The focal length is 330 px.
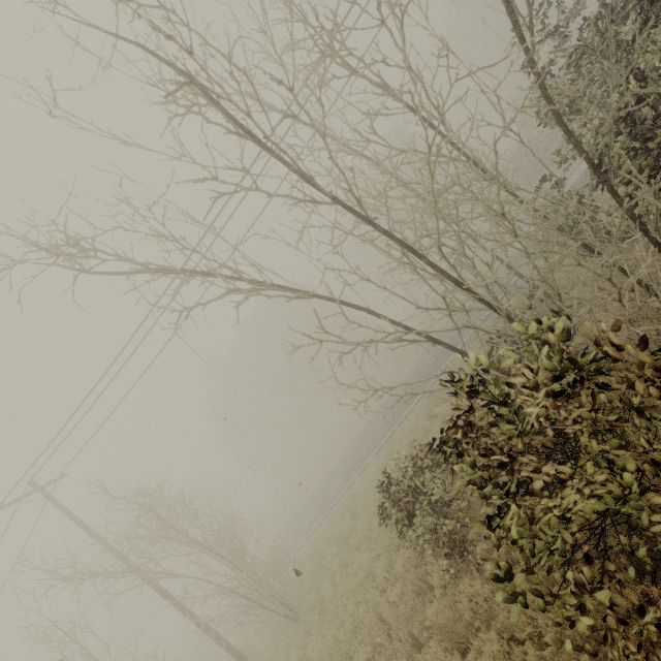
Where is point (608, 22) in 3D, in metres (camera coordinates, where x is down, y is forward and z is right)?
(-3.71, 3.97, 3.35)

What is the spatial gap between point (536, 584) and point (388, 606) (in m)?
7.06

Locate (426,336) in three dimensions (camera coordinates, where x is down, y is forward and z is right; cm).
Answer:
(11, 638, 184)

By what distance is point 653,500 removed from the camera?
316 centimetres

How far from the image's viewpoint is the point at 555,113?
15.4 feet

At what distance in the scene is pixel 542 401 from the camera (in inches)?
116

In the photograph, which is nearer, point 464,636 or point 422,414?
point 464,636

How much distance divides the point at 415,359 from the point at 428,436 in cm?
1149

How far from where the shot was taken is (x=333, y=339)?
32.3 meters

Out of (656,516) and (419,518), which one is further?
(419,518)

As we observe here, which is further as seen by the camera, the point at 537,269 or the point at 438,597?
the point at 438,597

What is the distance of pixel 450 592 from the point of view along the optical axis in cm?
692

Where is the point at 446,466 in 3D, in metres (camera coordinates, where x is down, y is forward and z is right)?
(3.19, 7.77, 2.73)

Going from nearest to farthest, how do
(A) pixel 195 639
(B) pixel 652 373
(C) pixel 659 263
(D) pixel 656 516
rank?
(B) pixel 652 373 < (D) pixel 656 516 < (C) pixel 659 263 < (A) pixel 195 639

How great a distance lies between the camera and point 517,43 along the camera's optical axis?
6.88 metres

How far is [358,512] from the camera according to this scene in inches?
535

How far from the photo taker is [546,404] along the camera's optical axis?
3146mm

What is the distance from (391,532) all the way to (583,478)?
28.3ft

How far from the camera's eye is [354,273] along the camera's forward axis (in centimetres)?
637

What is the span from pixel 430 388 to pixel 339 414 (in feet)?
95.2

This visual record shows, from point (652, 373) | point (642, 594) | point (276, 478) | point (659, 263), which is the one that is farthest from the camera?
point (276, 478)
